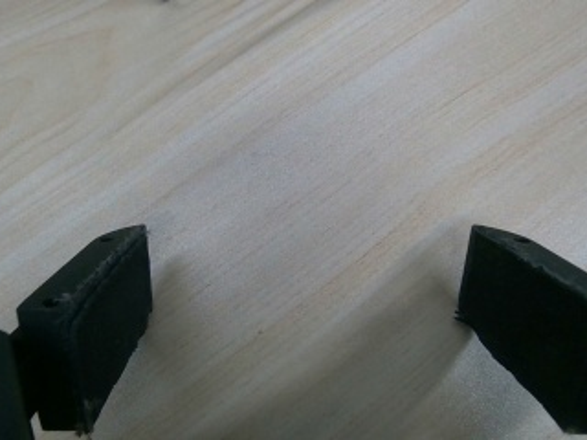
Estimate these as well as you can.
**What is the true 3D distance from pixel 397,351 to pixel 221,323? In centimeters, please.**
4.6 cm

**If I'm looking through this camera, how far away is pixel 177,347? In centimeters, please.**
10.2 cm

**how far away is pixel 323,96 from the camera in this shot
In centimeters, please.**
12.5 cm

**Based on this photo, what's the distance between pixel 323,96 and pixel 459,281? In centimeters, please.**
6.7 cm

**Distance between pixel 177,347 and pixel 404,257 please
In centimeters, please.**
6.6 cm

